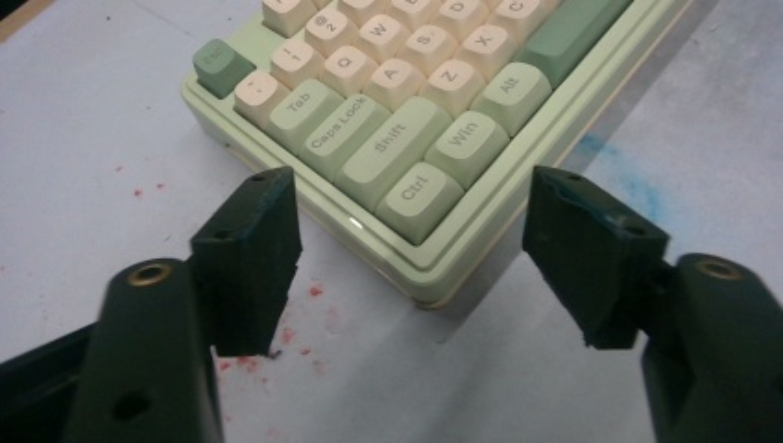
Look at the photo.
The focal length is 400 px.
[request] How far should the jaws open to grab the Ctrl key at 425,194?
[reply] 22 mm
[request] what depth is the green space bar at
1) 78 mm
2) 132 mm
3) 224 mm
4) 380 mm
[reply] 2
